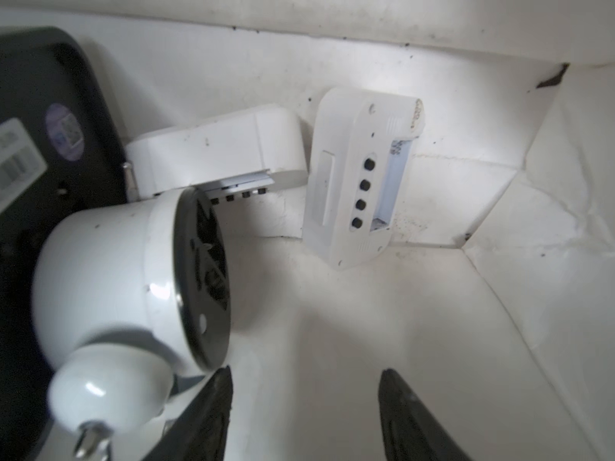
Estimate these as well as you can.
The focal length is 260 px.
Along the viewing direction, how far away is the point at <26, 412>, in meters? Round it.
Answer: about 0.08 m
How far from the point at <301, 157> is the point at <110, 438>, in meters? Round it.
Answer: about 0.12 m
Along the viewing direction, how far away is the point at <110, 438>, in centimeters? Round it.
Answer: about 8 cm
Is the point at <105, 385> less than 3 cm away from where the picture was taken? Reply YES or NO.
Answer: NO
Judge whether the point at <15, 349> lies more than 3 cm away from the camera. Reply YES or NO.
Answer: YES
